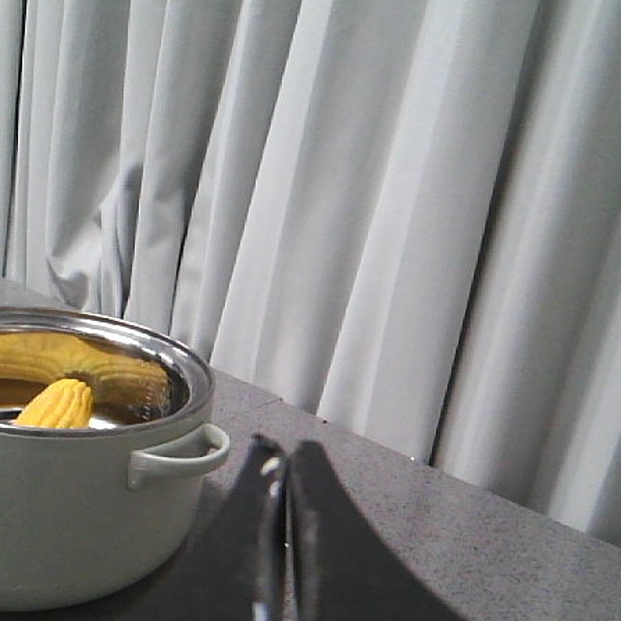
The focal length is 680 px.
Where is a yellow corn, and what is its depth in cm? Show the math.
Pixel: (61, 406)
Edge pixels: (28, 402), (92, 402)
Apparent span = 92 − 28 = 64 px
True span ≈ 4.8 cm
Depth = focal length × true span / apparent span = 680 × 4.8 / 64 = 51.0 cm
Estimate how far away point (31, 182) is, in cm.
108.6
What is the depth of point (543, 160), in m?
0.69
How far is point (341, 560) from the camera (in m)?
0.08
